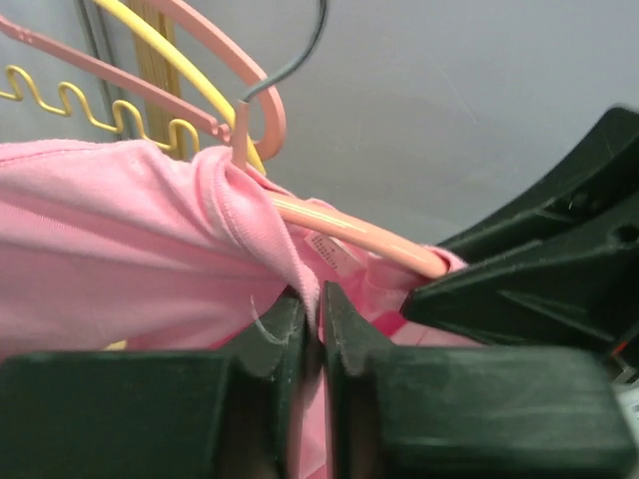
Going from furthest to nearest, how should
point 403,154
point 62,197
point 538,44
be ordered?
1. point 403,154
2. point 538,44
3. point 62,197

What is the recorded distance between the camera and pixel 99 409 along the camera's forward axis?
0.031 m

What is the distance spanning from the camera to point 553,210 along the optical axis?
161 millimetres

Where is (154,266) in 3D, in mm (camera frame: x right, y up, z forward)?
(-61, -9, 144)

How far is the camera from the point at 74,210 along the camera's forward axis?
0.426 feet

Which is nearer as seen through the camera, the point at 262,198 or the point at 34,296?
the point at 262,198

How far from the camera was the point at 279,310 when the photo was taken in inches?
4.19

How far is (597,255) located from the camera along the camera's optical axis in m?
0.135

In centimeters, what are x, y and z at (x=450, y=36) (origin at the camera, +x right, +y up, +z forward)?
(16.2, 25.3, 47.8)

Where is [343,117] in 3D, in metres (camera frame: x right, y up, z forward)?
(0.037, 0.188, 0.593)

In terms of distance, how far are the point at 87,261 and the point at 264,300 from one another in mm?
67

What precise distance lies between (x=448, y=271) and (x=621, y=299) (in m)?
0.064

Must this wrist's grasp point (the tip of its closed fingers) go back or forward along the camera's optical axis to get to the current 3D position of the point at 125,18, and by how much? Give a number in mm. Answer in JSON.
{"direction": "forward", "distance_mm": 89}

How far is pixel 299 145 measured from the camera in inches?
25.56

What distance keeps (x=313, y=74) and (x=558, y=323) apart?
19.84 inches

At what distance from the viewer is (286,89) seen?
0.591 meters

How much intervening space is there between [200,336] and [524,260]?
13.4 centimetres

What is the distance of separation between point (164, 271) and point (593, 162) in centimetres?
17.8

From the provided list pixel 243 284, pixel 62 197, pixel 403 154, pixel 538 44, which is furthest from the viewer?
pixel 403 154

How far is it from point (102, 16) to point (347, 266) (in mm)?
659

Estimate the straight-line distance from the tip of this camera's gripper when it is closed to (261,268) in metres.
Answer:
0.022

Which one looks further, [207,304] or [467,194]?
[467,194]

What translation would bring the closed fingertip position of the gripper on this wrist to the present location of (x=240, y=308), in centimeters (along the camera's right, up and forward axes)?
(-3.0, -1.1, 1.2)

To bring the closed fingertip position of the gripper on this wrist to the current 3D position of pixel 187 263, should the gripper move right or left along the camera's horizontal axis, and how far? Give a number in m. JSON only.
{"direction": "left", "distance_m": 0.046}

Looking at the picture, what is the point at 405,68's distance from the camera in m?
0.519

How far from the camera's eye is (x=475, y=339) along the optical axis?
160mm

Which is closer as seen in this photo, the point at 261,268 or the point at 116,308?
the point at 261,268
